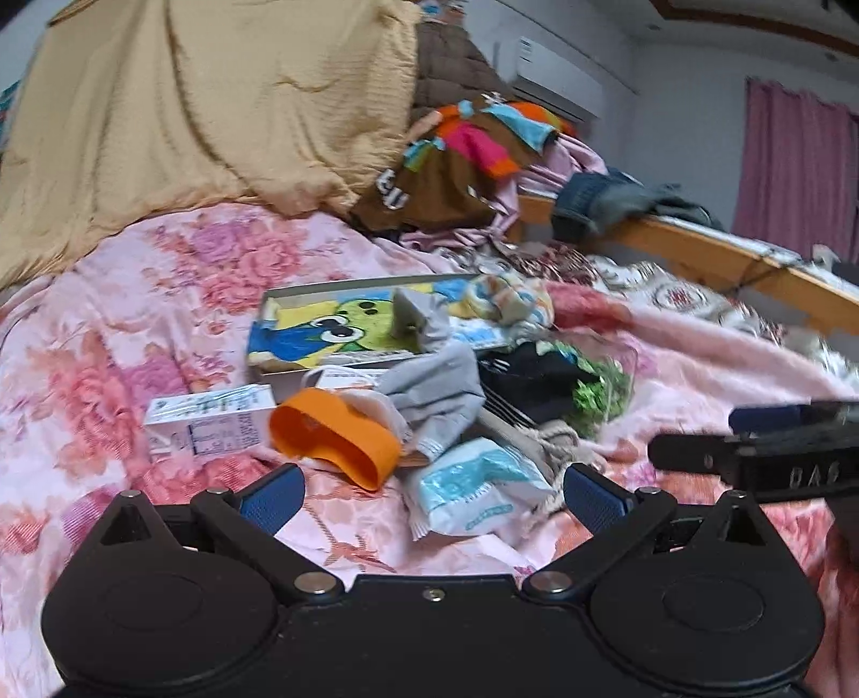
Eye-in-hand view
Say how far the small white carton at <207, 422> is from the blue-white packet at <475, 492>. Use cm.
=> About 20.6 centimeters
Measure longest side of the blue-white packet at <475, 492>. Use cm.
=> About 8.2 centimeters
What depth does the camera see the small white carton at <207, 422> at, in cm?
=> About 27.2 centimeters
Any idea how far the grey sock at <438, 390> is from the cartoon-print tin box at <344, 322>, in cm?
=> About 31.1 centimeters
